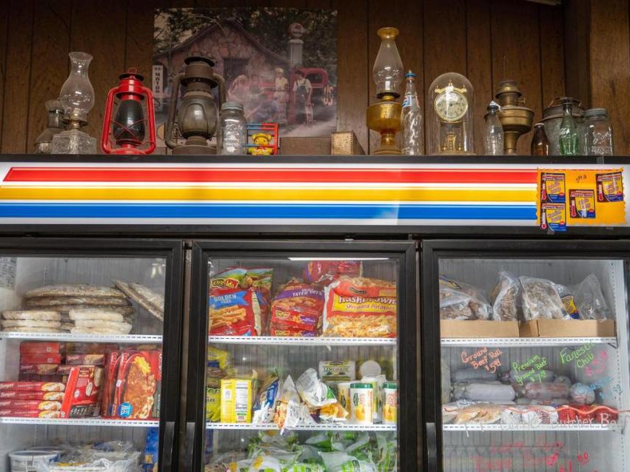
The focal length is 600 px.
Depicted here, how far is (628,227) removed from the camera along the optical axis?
97.4 inches

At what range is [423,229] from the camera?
8.05 ft

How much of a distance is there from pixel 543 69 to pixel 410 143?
1425 mm

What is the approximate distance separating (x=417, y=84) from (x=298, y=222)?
1.52 m

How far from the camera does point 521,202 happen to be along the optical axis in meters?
2.48

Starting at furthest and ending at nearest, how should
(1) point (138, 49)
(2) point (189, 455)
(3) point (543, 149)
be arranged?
(1) point (138, 49), (3) point (543, 149), (2) point (189, 455)

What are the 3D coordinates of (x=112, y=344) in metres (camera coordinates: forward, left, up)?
(2.79, 0.94, -0.50)

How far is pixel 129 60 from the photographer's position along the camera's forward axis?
3.58m

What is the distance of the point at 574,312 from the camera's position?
8.80 feet

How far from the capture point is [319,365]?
2.81m

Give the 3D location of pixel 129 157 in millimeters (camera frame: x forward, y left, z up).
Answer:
(2512, 777, 326)

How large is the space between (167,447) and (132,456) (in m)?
0.46

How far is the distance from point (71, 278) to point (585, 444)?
2.51 metres

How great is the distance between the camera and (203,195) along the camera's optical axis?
2.49 m

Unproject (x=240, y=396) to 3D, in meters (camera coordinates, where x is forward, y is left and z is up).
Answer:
(2.60, 0.32, -0.69)

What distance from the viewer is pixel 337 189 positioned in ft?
8.15

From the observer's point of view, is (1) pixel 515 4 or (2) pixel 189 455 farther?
(1) pixel 515 4

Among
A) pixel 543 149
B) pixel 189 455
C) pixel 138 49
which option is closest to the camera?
pixel 189 455

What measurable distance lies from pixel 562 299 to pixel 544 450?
0.69m

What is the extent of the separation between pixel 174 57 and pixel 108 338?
70.5 inches

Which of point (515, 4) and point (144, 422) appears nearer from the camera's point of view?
point (144, 422)

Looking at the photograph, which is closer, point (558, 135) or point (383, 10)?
point (558, 135)

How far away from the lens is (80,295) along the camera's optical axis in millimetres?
2670
